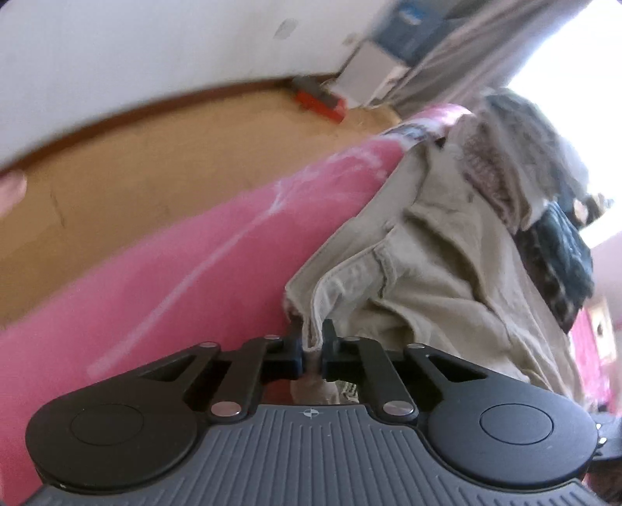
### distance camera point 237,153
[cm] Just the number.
87.1

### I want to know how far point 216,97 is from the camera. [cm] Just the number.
93.5

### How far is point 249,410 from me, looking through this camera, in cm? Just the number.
6.2

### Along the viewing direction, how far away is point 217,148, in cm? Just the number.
84.1

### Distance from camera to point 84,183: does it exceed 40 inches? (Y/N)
N

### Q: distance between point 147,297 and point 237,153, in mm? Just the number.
817

